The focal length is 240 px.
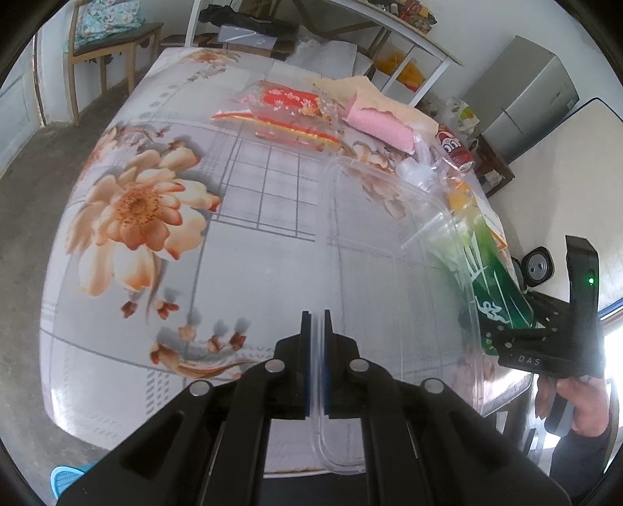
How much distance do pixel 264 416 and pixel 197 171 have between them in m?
0.168

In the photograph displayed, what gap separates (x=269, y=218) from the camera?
0.167 meters

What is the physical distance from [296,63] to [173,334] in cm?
147.5

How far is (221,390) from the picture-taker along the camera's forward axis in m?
0.068

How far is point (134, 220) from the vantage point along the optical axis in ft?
0.405

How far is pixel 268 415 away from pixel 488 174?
81.19 inches

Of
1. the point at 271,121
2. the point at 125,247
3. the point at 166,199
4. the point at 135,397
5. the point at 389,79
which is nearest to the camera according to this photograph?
the point at 135,397

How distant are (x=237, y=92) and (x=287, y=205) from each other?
182mm

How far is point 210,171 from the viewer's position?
0.538 feet

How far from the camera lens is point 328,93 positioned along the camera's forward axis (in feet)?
1.012

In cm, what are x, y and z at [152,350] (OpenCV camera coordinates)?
(-8.3, 4.6, 10.1)

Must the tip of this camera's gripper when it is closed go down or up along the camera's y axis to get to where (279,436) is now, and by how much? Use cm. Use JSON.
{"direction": "down", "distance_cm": 5.7}

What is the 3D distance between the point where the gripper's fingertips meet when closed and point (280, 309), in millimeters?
22

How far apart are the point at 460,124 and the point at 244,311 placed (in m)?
2.281

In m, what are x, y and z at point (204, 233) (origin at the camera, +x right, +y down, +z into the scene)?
(-0.067, -0.019, 0.142)

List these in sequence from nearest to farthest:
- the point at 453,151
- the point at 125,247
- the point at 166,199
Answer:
1. the point at 125,247
2. the point at 166,199
3. the point at 453,151

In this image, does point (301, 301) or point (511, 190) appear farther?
point (511, 190)

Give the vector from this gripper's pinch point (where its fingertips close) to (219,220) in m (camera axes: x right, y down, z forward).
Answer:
(-0.060, -0.063, 0.020)

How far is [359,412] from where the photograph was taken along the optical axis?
66 mm

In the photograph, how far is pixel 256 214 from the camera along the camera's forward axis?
0.539 ft

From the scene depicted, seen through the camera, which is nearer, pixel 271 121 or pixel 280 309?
pixel 280 309

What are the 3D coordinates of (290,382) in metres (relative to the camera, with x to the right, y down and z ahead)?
(-0.006, 0.040, 0.074)

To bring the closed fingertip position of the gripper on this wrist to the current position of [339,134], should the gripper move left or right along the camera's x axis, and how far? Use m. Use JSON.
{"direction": "right", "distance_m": 0.036}

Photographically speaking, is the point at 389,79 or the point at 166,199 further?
the point at 389,79

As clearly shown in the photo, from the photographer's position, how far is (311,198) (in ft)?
0.629

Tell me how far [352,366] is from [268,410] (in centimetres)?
3.2

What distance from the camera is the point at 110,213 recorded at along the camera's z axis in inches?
4.63
